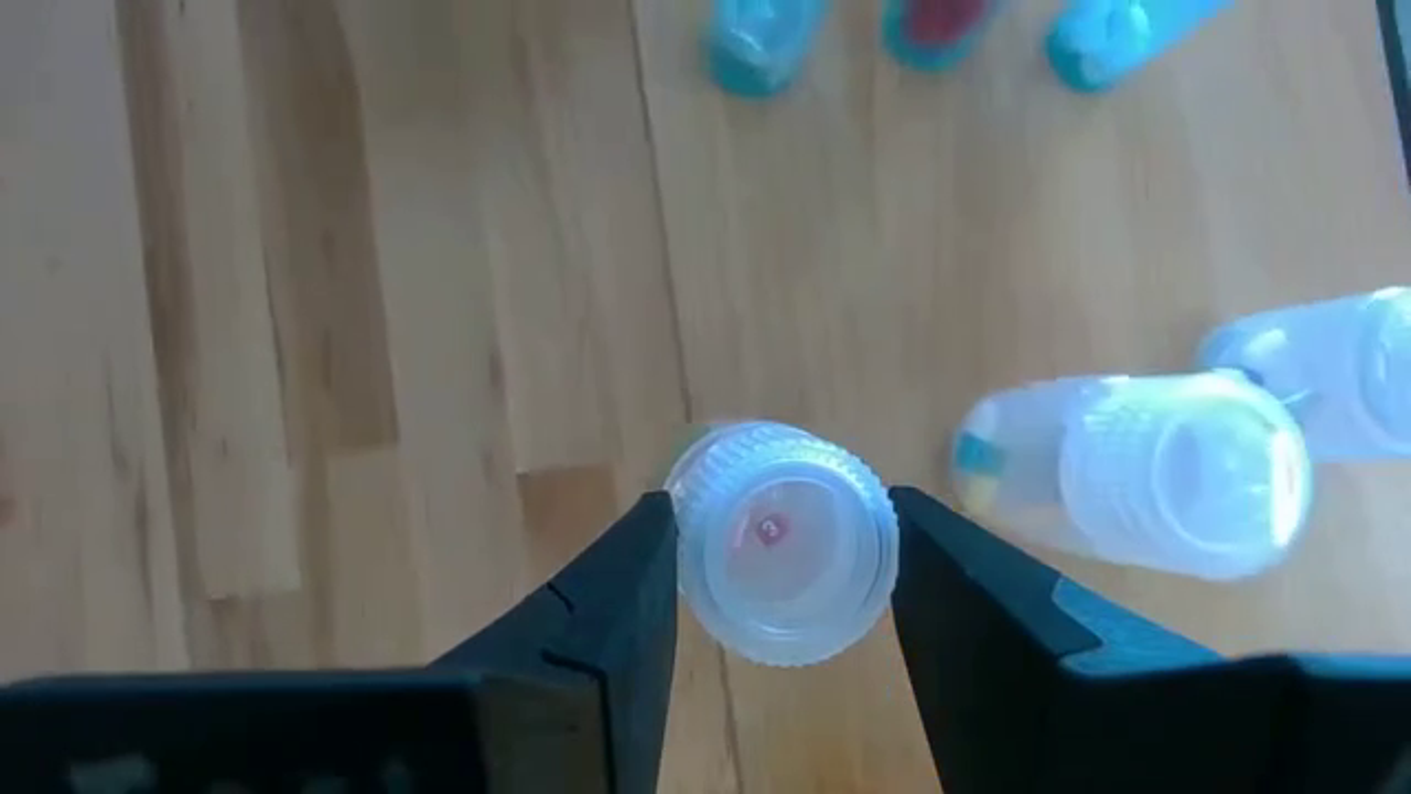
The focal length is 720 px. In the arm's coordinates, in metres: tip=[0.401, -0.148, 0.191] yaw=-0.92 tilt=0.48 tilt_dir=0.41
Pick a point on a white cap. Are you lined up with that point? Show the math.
White cap: pixel (785, 517)
Going straight down, the gripper lands at: (789, 520)
Offset right in the image ≈ -0.002 m
Offset up in the image ≈ 0.001 m
Image right, in the arm's axes = (cos(yaw), sin(yaw)) = (cos(-0.92), sin(-0.92)) = (0.606, -0.796)
Image up, in the arm's axes = (-sin(yaw), cos(yaw)) = (0.796, 0.606)
Move = offset right × image right + offset up × image up = -0.002 × (0.606, -0.796) + 0.001 × (0.796, 0.606) = (0.000, 0.002) m
Target = tip + move = (0.401, -0.148) + (0.000, 0.002) = (0.401, -0.146) m
Distance to move = √(0.000² + 0.002²) = 0.002 m
Lined up (within 0.02 m)? 0.002 < 0.02, so yes
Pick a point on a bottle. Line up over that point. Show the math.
Bottle: pixel (1143, 473)
Going straight down, the gripper lands at: (789, 520)
Offset right in the image ≈ 0.052 m
Offset up in the image ≈ 0.008 m
Image right, in the arm's axes = (cos(yaw), sin(yaw)) = (cos(-0.92), sin(-0.92)) = (0.606, -0.796)
Image up, in the arm's axes = (-sin(yaw), cos(yaw)) = (0.796, 0.606)
Move = offset right × image right + offset up × image up = 0.052 × (0.606, -0.796) + 0.008 × (0.796, 0.606) = (0.038, -0.037) m
Target = tip + move = (0.401, -0.148) + (0.038, -0.037) = (0.439, -0.185) m
Distance to move = √(0.038² + (-0.037)²) = 0.053 m
Lined up already (within 0.02 m)? 0.053 ≥ 0.02, so no
